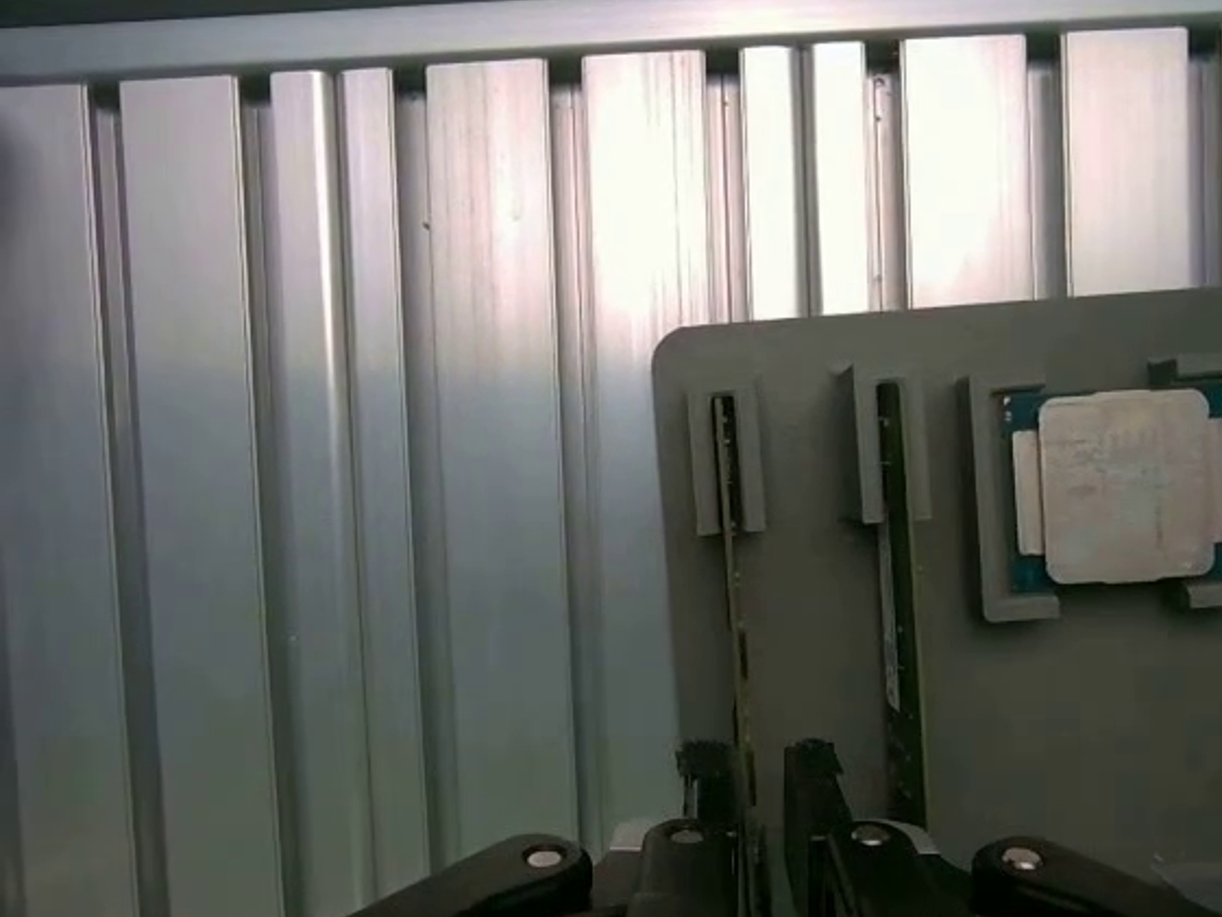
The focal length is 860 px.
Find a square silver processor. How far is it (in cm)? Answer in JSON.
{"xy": [1122, 486], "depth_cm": 19.2}
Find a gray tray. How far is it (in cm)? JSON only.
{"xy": [1090, 732], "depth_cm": 20.8}
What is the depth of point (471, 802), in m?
0.221
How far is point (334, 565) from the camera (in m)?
0.220
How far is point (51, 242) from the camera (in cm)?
22.0
